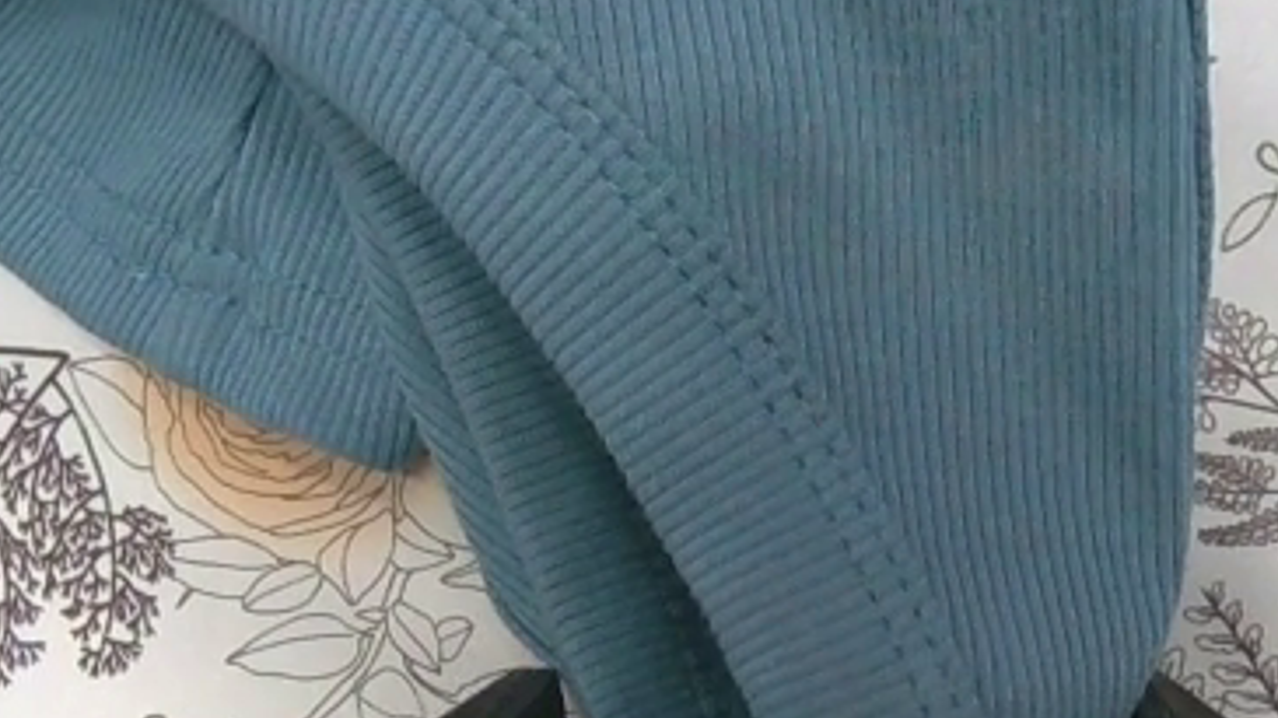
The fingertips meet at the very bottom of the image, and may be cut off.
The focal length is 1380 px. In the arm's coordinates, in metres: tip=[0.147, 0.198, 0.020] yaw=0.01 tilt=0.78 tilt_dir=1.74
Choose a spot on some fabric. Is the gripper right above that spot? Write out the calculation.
Fabric: pixel (628, 92)
Where the gripper would land: (832, 703)
Offset right in the image ≈ -0.013 m
Offset up in the image ≈ 0.059 m
Image right, in the arm's axes = (cos(yaw), sin(yaw)) = (cos(0.01), sin(0.01)) = (1.000, 0.010)
Image up, in the arm's axes = (-sin(yaw), cos(yaw)) = (-0.010, 1.000)
Move = offset right · image right + offset up · image up = -0.013 · (1.000, 0.010) + 0.059 · (-0.010, 1.000) = (-0.014, 0.059) m
New position = tip + move = (0.147, 0.198) + (-0.014, 0.059) = (0.133, 0.257) m
Length of the move = √((-0.014)² + 0.059²) = 0.061 m
Lined up (within 0.02 m)? 0.061 ≥ 0.02, so no
